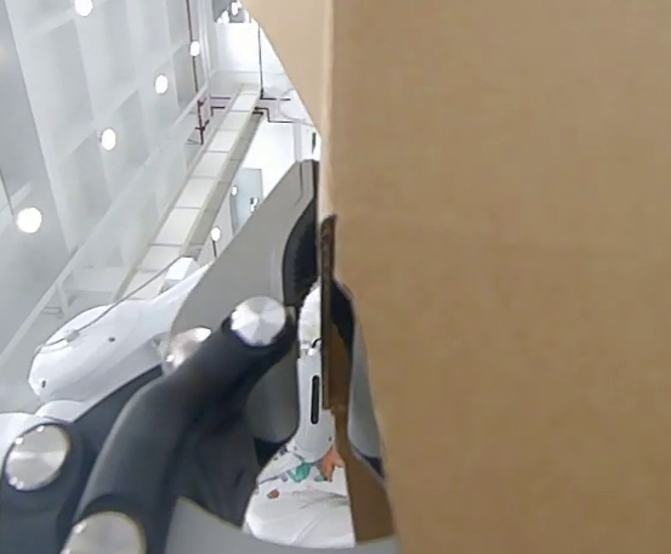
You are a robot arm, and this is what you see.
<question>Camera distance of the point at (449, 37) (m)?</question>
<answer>~0.083 m</answer>
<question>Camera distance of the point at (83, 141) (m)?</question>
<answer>~5.888 m</answer>
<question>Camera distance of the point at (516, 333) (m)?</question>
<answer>~0.065 m</answer>
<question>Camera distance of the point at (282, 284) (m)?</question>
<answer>~0.095 m</answer>
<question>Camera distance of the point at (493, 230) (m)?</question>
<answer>~0.071 m</answer>
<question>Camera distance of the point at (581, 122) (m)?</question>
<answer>~0.079 m</answer>
